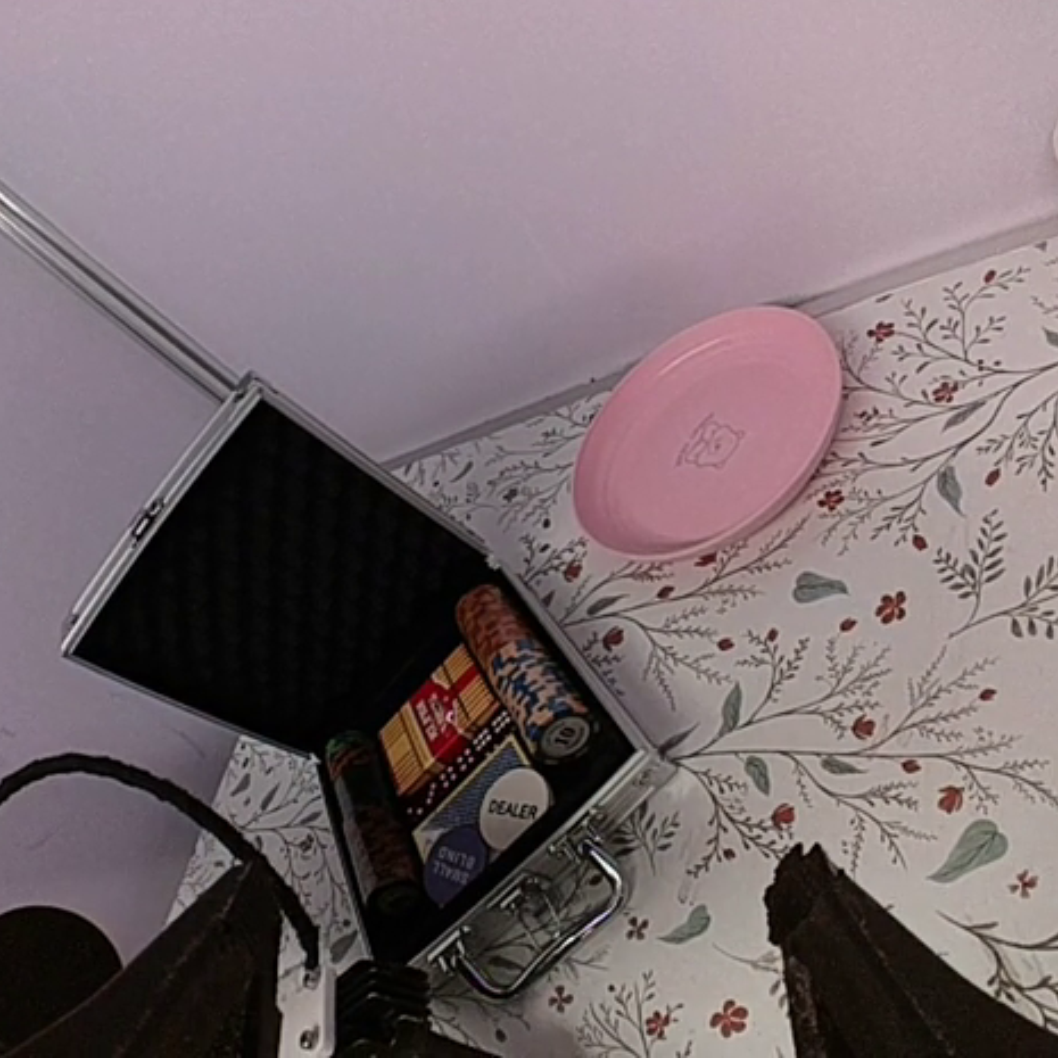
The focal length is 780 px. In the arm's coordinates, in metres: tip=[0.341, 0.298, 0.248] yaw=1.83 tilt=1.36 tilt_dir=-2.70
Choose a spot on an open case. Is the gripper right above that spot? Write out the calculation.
Open case: pixel (274, 574)
Spot straight below the gripper: (950, 1014)
Offset right in the picture ≈ -0.257 m
Offset up in the picture ≈ 0.282 m
Picture right, in the arm's axes = (cos(yaw), sin(yaw)) = (cos(1.83), sin(1.83)) = (-0.256, 0.967)
Picture up, in the arm's axes = (-sin(yaw), cos(yaw)) = (-0.967, -0.256)
Move = offset right × picture right + offset up × picture up = -0.257 × (-0.256, 0.967) + 0.282 × (-0.967, -0.256) = (-0.207, -0.321) m
Goal = tip + move = (0.341, 0.298) + (-0.207, -0.321) = (0.134, -0.023) m
Distance to move = √((-0.207)² + (-0.321)²) = 0.382 m
Lined up (within 0.02 m)? 0.382 ≥ 0.02, so no
